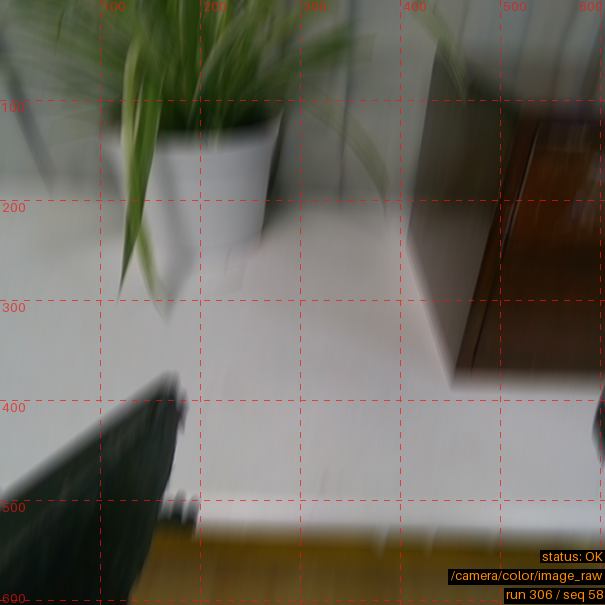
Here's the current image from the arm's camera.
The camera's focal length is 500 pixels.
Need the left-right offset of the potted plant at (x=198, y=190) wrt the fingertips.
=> Left 5.7in
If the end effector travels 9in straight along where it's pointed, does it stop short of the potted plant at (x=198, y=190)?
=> Yes
